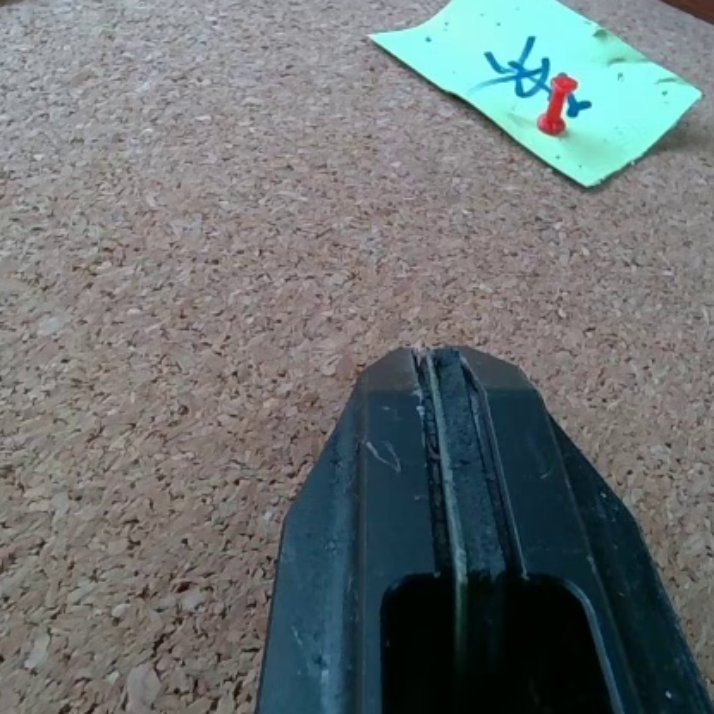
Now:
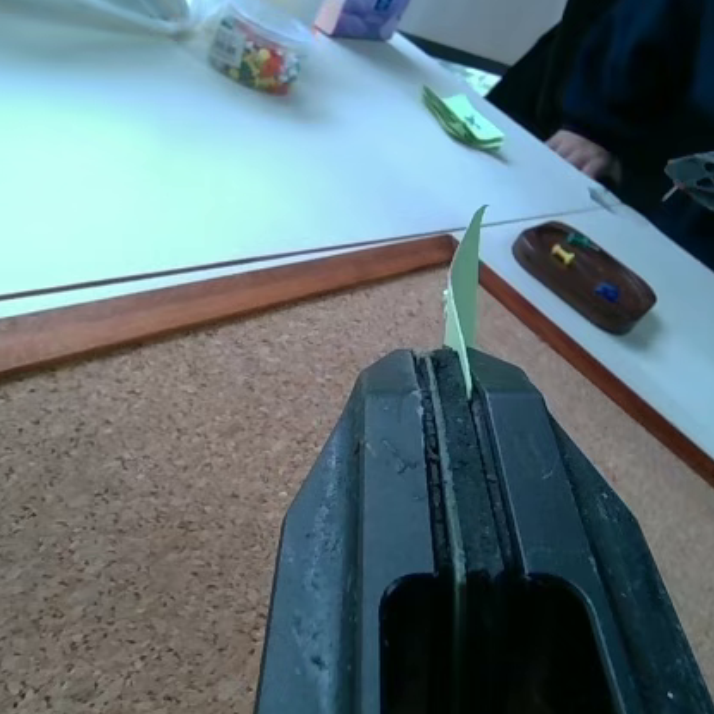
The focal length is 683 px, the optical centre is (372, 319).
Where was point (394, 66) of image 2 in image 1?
out of view
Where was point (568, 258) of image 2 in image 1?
out of view
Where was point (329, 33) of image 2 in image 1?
out of view
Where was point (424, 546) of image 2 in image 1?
on the gripper
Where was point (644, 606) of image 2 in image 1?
on the gripper
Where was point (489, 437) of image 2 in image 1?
on the gripper
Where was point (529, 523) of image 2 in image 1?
on the gripper
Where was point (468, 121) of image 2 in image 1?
out of view
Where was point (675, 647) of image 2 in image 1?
on the gripper
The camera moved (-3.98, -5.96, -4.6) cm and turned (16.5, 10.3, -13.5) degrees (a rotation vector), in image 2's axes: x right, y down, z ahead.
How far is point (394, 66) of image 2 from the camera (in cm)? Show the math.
Same point in image 1: out of view, so can't triangulate
Estimated depth ≈ 62.6 cm
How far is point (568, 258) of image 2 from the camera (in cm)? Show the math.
Same point in image 1: out of view, so can't triangulate
Estimated depth ≈ 41.6 cm
